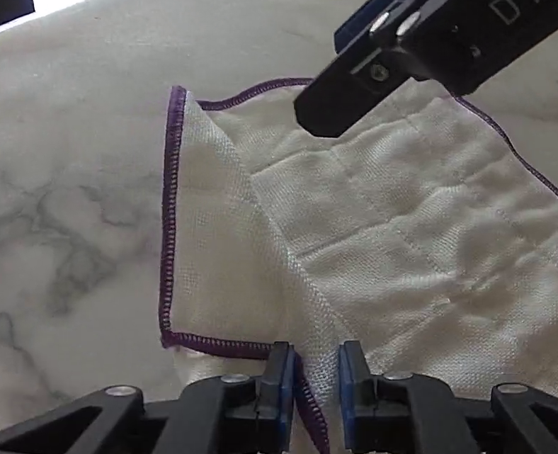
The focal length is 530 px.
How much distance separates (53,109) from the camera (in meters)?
0.258

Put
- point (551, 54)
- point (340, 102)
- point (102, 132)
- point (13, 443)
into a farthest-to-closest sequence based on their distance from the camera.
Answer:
1. point (551, 54)
2. point (102, 132)
3. point (340, 102)
4. point (13, 443)

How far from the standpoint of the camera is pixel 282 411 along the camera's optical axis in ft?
0.345

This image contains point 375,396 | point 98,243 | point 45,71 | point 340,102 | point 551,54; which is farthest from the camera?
point 551,54

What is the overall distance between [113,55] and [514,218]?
236 millimetres

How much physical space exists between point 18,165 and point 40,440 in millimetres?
191

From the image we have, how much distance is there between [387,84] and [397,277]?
93mm

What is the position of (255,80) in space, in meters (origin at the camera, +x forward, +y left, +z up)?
(0.279, 0.013, 0.080)

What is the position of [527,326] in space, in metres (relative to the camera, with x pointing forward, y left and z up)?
(0.197, -0.102, -0.041)

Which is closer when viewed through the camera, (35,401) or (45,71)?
(35,401)

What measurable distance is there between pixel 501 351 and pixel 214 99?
7.26 inches

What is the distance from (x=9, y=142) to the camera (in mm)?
243

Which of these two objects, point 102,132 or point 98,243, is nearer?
point 98,243

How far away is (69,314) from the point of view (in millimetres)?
193

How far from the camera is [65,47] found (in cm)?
29.0

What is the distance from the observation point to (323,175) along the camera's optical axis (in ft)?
0.795

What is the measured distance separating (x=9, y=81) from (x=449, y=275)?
0.259m

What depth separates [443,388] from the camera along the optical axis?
3.81 inches

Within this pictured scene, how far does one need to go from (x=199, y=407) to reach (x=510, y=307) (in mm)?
157

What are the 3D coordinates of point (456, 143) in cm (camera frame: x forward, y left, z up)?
(26.2, -9.2, 4.4)

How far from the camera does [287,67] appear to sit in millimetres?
288

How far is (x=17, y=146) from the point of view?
0.242 metres

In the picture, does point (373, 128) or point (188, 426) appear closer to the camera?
point (188, 426)
